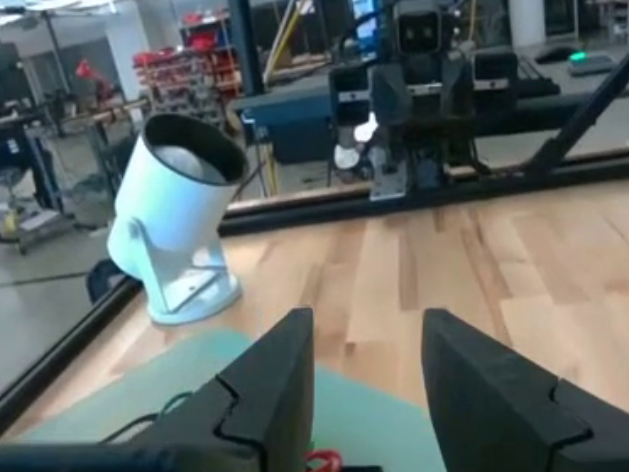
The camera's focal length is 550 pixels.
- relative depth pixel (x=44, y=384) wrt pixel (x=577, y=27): -374.8 centimetres.
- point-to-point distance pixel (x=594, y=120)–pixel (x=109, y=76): 471.3 centimetres.
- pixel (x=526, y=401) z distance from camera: 6.8 centimetres.
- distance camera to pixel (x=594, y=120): 67.7 centimetres.
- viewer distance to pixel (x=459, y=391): 8.4 centimetres.
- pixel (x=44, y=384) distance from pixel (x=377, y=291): 30.9 centimetres.
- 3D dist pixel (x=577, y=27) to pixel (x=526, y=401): 491.0 centimetres.
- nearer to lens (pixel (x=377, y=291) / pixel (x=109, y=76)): Pixel (x=377, y=291).
